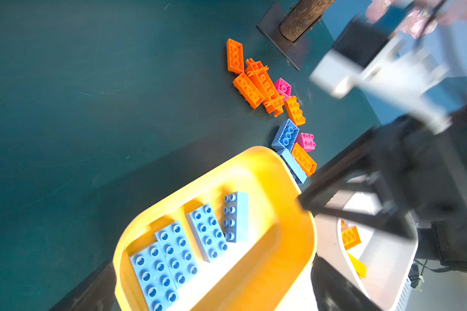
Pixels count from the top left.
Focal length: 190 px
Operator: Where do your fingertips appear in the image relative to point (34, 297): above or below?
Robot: In the image, the fingertips are above point (34, 297).
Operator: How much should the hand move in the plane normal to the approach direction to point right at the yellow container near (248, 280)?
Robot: 5.3 centimetres right and 18.2 centimetres down in the gripper frame.
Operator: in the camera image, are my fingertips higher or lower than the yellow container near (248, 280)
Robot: In the camera image, the fingertips appear higher than the yellow container near (248, 280).
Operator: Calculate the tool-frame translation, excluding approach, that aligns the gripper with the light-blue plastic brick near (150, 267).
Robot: To line the gripper up with the light-blue plastic brick near (150, 267) in its own frame, it should move 6.5 centimetres left and 10.7 centimetres down.
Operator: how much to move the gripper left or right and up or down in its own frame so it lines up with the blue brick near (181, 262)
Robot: The sideways and vertical offset from the gripper's axis to the blue brick near (181, 262) is 3.4 centimetres left and 11.4 centimetres down.
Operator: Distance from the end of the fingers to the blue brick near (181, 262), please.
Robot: The gap is 14.8 centimetres.
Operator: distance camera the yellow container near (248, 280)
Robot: It's roughly 27.5 centimetres from the lens.
